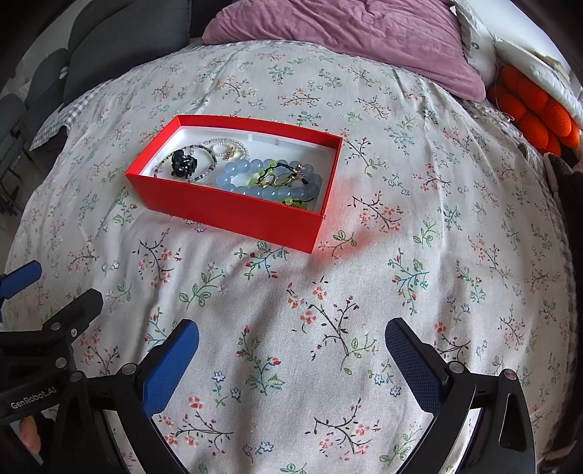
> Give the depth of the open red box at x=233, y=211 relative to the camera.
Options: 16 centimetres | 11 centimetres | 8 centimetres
16 centimetres
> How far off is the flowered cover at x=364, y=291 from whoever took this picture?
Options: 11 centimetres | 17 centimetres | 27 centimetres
17 centimetres
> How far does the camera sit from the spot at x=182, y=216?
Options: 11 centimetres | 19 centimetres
19 centimetres
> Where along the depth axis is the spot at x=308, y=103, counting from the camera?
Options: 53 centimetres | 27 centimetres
27 centimetres
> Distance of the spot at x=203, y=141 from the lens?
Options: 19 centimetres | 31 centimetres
19 centimetres
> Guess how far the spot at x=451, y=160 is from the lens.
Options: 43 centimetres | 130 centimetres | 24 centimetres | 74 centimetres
24 centimetres
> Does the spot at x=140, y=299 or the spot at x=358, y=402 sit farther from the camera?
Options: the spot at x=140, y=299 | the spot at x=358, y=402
the spot at x=140, y=299
